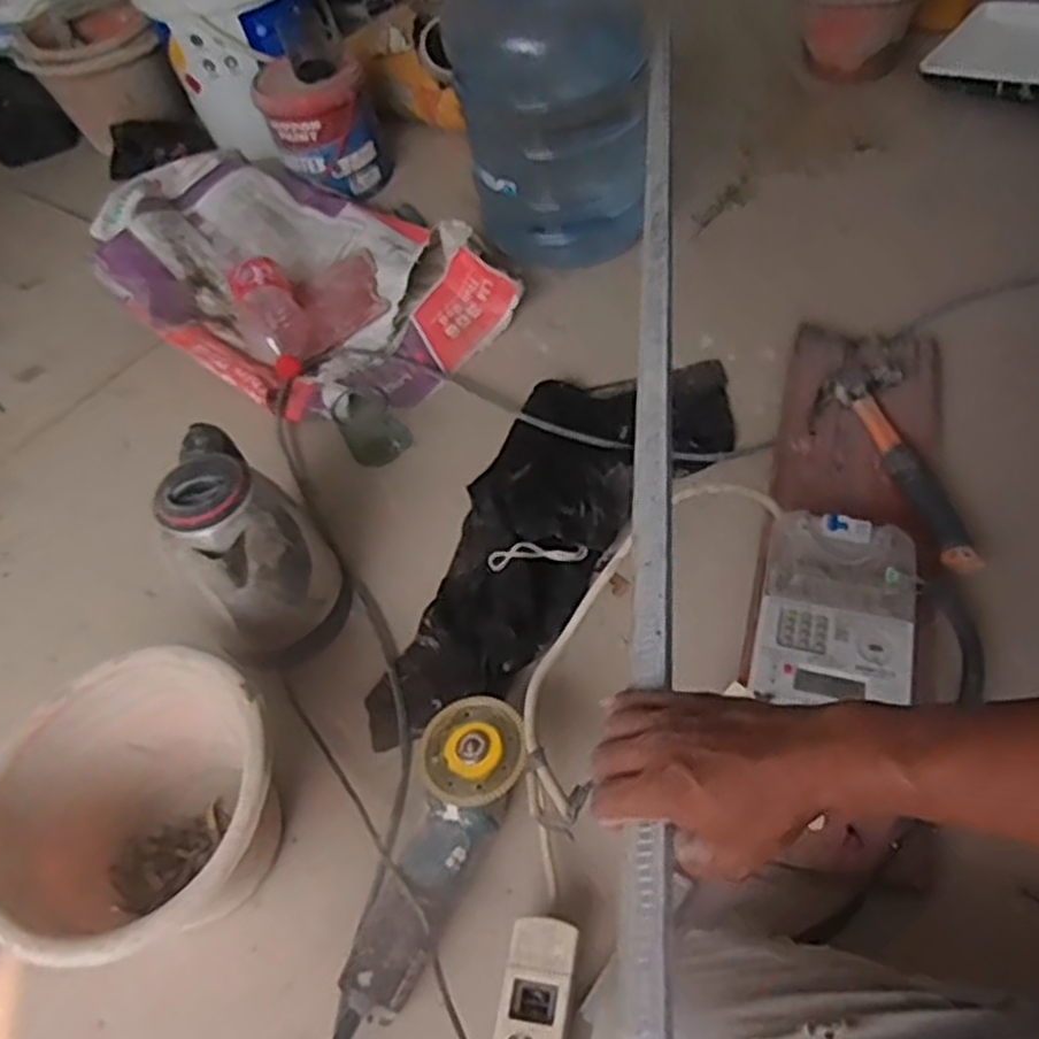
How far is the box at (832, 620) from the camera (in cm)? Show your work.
Edges: (830, 514), (830, 703)
True span parallel to the image plane ≈ 17.5 cm
Span in pixels = 703 - 514 = 189 px
Focal length ≈ 870 px
Distance from the camera = focal length * true span / span in pixels = 870 * 17.5 / 189 = 80.6 cm
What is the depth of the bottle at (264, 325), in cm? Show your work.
Edges: (241, 261), (296, 376)
True span parallel to the image plane ≈ 17.7 cm
Span in pixels = sqrt((296 - 241)^2 + (376 - 261)^2) = 127 px
Distance from the camera = focal length * true span / span in pixels = 870 * 17.7 / 127 = 121.3 cm
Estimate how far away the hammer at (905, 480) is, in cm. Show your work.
Edges: (838, 371), (975, 570)
True span parallel to the image plane ≈ 26.6 cm
Span in pixels = sqrt((975 - 838)^2 + (570 - 371)^2) = 242 px
Distance from the camera = focal length * true span / span in pixels = 870 * 26.6 / 242 = 95.6 cm
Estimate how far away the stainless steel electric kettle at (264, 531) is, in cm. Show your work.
Edges: (186, 431), (327, 644)
True span parallel to the image plane ≈ 26.6 cm
Span in pixels = sqrt((327 - 186)^2 + (644 - 431)^2) = 255 px
Distance from the camera = focal length * true span / span in pixels = 870 * 26.6 / 255 = 90.8 cm
